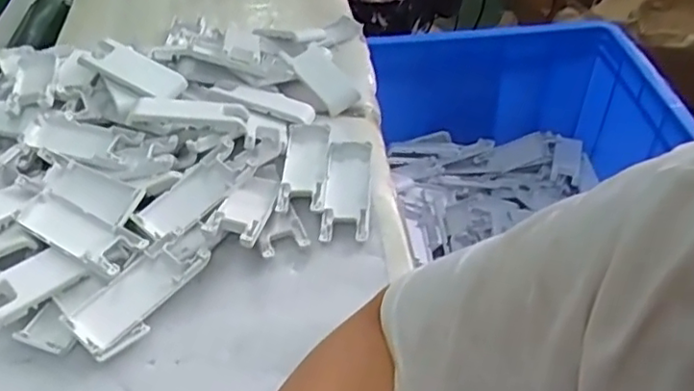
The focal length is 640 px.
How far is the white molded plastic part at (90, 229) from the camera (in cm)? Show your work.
Edges: (28, 204), (128, 259)
Physical span ≈ 8.8 cm
Span in the image = sqrt((128 - 28)^2 + (259 - 204)^2) = 114 px
Depth = focal length * physical span / span in the image = 640 * 8.8 / 114 = 49.4 cm
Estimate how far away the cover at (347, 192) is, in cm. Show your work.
Edges: (360, 142), (357, 241)
Physical span ≈ 8.5 cm
Span in the image = sqrt((360 - 357)^2 + (241 - 142)^2) = 99 px
Depth = focal length * physical span / span in the image = 640 * 8.5 / 99 = 54.9 cm
